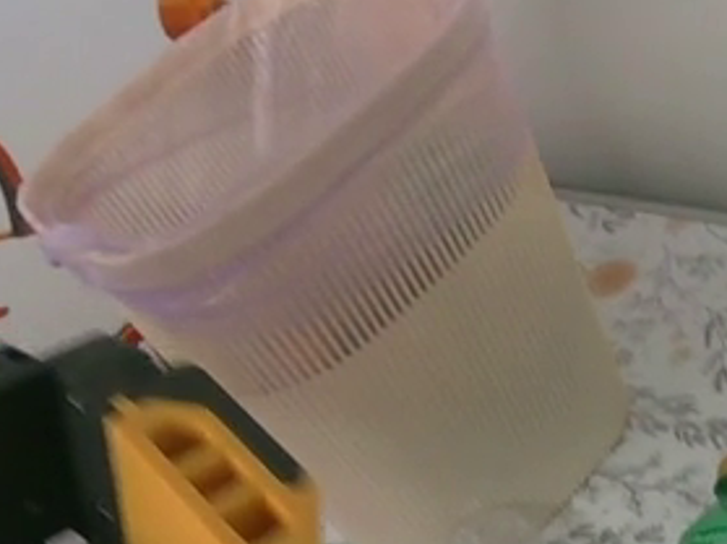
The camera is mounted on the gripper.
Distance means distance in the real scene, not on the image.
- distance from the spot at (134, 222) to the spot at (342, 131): 25 centimeters
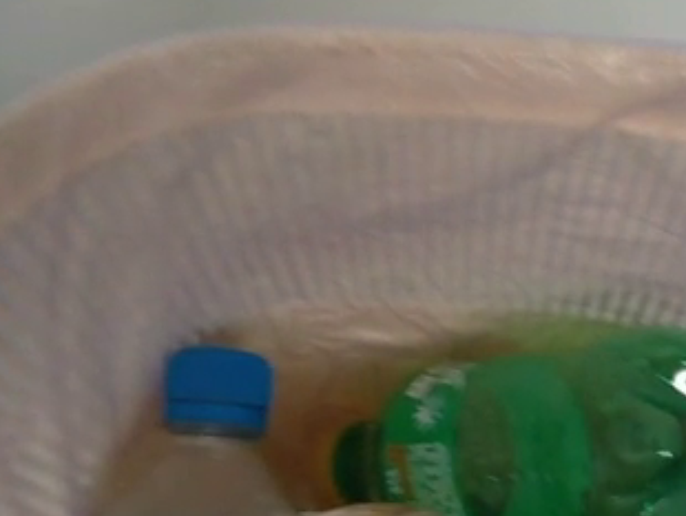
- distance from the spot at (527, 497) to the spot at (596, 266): 6 centimeters
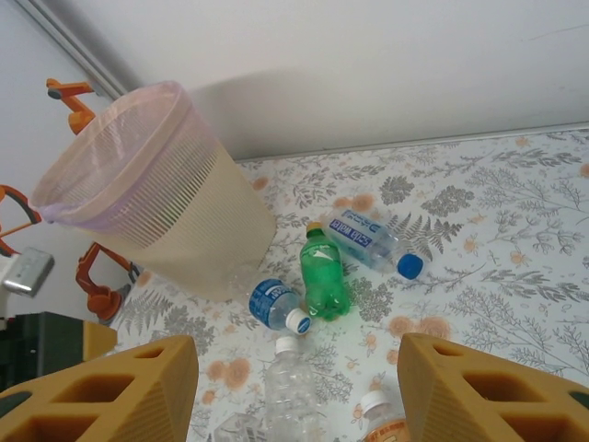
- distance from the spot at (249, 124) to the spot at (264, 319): 49 centimeters
